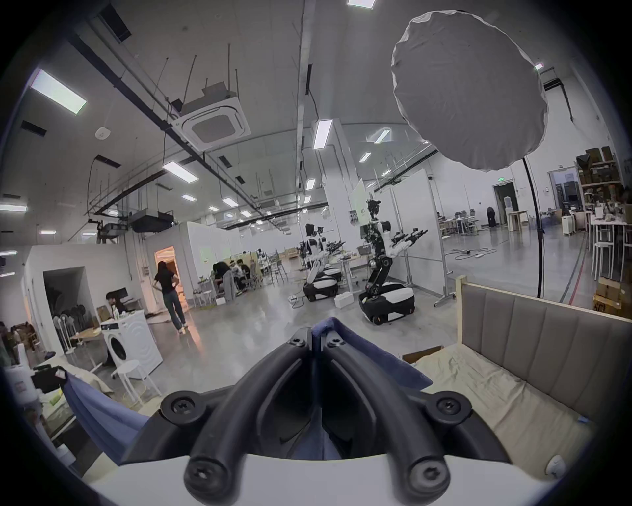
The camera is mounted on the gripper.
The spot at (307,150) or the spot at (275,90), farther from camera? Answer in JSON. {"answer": "spot at (307,150)"}
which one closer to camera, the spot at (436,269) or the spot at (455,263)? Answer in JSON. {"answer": "spot at (436,269)"}
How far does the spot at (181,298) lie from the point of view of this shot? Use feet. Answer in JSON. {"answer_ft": 19.9}
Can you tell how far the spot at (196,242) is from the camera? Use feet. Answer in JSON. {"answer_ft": 20.1}
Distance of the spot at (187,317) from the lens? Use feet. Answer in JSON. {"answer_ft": 14.2}
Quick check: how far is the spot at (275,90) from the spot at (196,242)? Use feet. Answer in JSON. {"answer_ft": 18.8}
